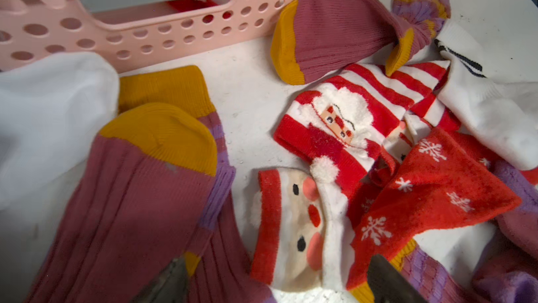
If a scanner swept across the photo starting from its right edge, which would it reach first, the Santa-face sock at x=298, y=230 or the red snowflake sock at x=432, y=192?
A: the Santa-face sock
B: the red snowflake sock

B

With pixel x growing to the right, is the gripper's x-coordinate smaller or larger than the red snowflake sock at x=432, y=192's in the camera image?
A: larger
B: smaller

B

